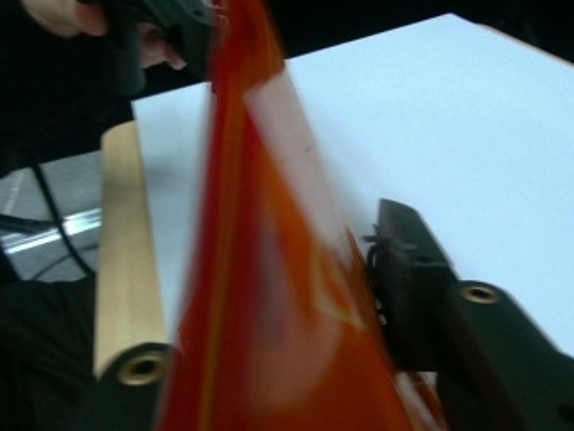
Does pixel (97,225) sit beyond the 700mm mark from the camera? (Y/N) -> Y
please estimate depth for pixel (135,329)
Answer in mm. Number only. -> 289
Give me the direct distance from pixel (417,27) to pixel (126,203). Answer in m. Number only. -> 0.478
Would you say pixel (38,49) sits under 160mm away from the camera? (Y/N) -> N
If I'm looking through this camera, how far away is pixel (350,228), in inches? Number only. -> 12.3
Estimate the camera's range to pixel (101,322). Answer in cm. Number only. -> 30.4
